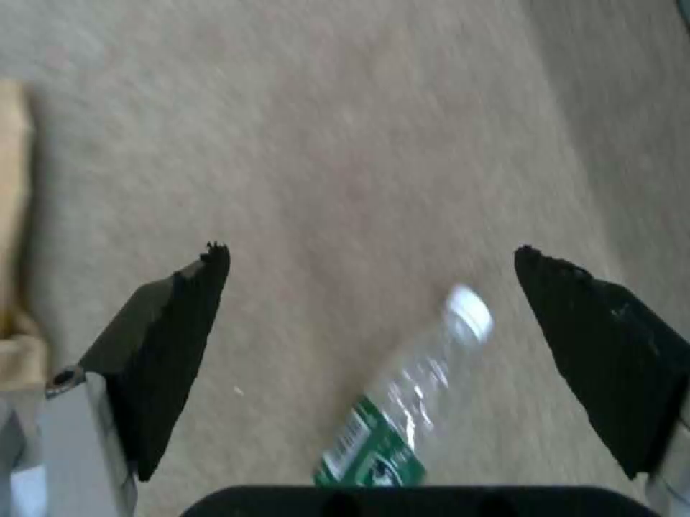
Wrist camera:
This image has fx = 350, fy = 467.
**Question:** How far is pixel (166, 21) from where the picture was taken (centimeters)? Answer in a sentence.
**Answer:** Pixel (166, 21) is at a depth of 29.5 centimeters.

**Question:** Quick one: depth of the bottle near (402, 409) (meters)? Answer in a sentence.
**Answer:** The z-distance from the camera to the bottle near (402, 409) is 0.258 meters.

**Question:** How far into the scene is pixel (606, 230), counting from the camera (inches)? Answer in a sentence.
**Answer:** From the lens, pixel (606, 230) is about 11.0 inches away.

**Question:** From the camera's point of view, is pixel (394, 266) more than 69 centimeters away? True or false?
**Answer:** False.

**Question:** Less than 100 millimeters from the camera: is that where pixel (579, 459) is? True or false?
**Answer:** False.

